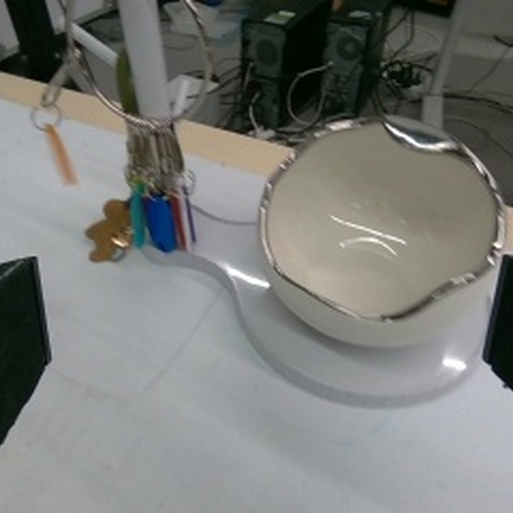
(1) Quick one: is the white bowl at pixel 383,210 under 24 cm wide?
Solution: Yes
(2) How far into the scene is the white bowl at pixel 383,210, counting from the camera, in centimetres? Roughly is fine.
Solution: Around 30 cm
